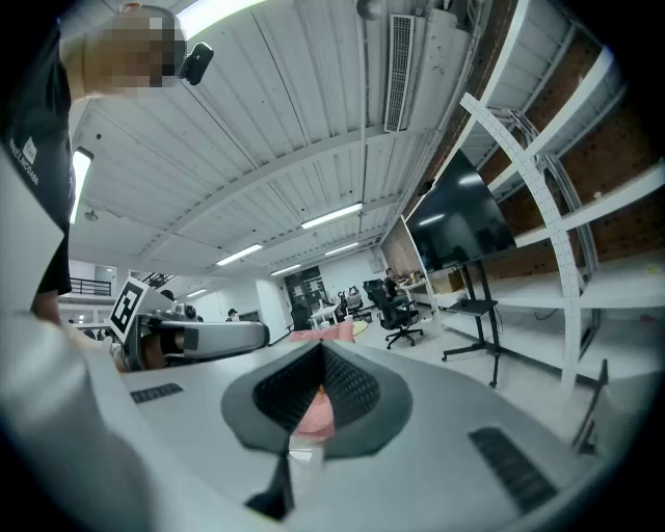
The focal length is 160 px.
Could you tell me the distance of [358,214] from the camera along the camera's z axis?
3319mm

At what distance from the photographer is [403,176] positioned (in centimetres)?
275.2

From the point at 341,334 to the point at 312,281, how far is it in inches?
147.63

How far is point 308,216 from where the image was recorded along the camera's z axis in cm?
339.3

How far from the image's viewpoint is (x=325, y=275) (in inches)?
193.18

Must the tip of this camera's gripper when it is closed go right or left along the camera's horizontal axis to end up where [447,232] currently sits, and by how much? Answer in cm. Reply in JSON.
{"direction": "right", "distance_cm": 106.2}

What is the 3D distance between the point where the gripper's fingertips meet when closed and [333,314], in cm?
388.4

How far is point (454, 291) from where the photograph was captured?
69.73 inches

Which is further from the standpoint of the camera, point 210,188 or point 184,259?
point 184,259

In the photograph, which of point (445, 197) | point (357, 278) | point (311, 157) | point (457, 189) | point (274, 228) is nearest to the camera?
point (457, 189)

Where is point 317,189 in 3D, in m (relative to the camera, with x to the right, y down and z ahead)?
(-0.129, -1.371, 2.596)

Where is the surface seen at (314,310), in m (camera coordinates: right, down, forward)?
(-0.328, 1.346, 4.807)

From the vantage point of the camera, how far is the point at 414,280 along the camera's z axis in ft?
11.104

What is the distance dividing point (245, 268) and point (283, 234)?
193.0 cm

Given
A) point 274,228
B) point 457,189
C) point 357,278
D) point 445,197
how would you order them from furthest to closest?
point 357,278 > point 274,228 > point 445,197 > point 457,189

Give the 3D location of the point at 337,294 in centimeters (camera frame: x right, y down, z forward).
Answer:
(38.8, 85.9, 485.6)

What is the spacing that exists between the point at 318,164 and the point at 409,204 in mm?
2365

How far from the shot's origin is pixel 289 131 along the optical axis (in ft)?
4.647

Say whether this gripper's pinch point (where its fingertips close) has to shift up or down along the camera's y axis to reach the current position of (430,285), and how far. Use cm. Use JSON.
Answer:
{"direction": "down", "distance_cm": 23.5}

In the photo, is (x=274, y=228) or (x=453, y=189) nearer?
(x=453, y=189)

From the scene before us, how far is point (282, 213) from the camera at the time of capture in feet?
9.737

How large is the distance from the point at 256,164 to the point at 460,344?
341.5 centimetres

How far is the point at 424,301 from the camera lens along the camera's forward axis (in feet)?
12.664

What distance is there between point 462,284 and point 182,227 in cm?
436.1

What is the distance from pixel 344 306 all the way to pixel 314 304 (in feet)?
3.106

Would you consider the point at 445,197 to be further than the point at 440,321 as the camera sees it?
No

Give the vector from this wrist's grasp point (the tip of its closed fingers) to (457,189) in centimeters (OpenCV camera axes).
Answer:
(94.6, -60.2, 73.8)
